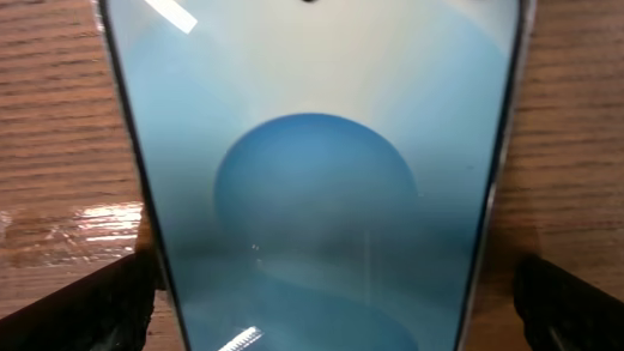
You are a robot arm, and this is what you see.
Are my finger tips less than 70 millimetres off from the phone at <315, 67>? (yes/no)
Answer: Yes
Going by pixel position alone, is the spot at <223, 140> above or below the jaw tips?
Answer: Above
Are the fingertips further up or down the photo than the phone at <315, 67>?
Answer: Down
